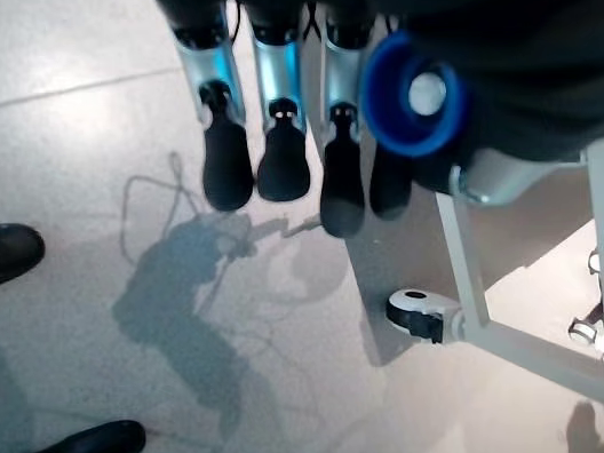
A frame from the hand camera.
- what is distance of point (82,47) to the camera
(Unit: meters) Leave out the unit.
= 0.507
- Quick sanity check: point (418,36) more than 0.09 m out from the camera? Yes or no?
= no
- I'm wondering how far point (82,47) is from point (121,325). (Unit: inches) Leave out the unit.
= 15.2
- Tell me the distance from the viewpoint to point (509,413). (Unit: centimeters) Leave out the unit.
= 99.9
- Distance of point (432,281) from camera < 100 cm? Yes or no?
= yes
